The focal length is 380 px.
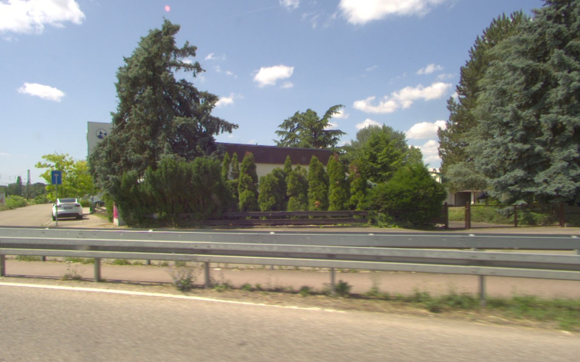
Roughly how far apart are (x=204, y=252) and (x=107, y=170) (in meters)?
12.6

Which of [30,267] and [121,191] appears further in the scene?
[121,191]

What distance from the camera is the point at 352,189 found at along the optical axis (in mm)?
16480

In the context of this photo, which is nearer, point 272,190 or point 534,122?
point 272,190

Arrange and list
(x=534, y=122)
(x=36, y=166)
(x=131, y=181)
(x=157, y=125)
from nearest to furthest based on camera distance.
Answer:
(x=131, y=181), (x=157, y=125), (x=534, y=122), (x=36, y=166)

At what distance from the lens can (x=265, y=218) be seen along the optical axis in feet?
53.4

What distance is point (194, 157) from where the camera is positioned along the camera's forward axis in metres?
18.0

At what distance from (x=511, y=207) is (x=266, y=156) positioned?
13.8 m

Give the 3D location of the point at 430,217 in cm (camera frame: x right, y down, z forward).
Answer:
(587, 149, 1620)

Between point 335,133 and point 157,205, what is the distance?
2789 cm

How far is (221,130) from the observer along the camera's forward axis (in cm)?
2127

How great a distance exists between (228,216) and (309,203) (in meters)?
3.66

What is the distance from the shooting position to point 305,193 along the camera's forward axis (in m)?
16.7

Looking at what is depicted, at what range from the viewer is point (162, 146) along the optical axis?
56.7 feet

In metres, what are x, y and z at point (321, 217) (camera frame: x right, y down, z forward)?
(1.33, 1.50, 16.20)

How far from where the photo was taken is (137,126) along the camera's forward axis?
18248mm

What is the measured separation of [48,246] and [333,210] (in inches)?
452

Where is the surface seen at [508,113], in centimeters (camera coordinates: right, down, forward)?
(1193, -355, 2147)

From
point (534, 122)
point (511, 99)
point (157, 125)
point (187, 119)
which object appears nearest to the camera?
point (187, 119)

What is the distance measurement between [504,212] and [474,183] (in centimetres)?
1014

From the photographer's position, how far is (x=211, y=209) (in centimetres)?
1598

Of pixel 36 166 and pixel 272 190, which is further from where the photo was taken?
pixel 36 166

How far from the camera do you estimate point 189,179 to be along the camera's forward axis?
616 inches
